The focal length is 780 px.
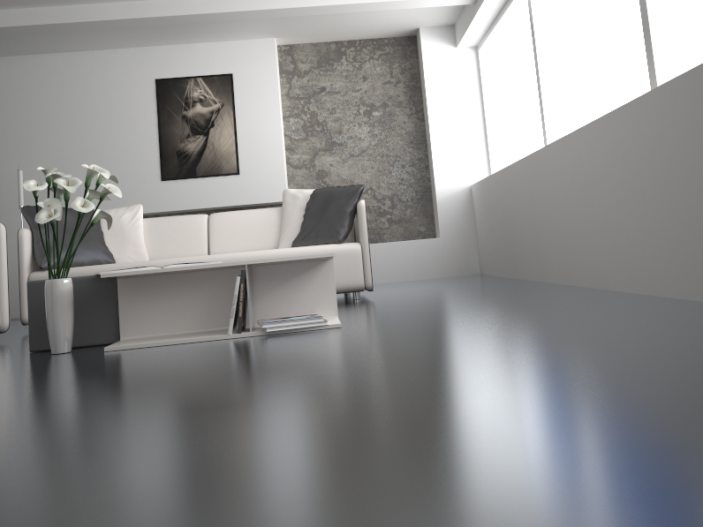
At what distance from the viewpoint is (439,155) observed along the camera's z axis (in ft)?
24.8

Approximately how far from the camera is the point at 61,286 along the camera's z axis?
3376 millimetres

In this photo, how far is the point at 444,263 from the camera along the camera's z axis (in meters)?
7.58

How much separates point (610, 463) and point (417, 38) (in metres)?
7.25

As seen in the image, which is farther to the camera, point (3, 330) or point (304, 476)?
point (3, 330)

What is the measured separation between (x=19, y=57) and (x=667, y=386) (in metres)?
7.45

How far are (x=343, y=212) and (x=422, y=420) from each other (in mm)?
3948

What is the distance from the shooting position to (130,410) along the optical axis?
71.4 inches

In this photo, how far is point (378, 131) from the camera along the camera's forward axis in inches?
309

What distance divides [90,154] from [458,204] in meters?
3.58

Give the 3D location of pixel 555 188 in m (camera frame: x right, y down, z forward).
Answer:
(1.25, -0.46, 4.72)

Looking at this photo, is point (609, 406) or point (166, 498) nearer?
point (166, 498)

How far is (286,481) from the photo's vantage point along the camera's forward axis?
44.0 inches

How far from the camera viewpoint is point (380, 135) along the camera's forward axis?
25.7ft

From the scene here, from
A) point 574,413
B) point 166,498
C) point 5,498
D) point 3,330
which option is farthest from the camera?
point 3,330

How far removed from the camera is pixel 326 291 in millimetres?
3625

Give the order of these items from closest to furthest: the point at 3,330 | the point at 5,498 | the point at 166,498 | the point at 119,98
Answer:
1. the point at 166,498
2. the point at 5,498
3. the point at 3,330
4. the point at 119,98

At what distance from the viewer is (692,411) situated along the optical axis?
1262 millimetres

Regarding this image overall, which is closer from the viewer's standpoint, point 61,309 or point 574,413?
point 574,413

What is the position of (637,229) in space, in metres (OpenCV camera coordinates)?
(1.30, -0.15, 3.49)

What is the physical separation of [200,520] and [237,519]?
0.05 m

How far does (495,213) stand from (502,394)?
5.15 meters

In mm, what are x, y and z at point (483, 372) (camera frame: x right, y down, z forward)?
(309, 251, 1851)
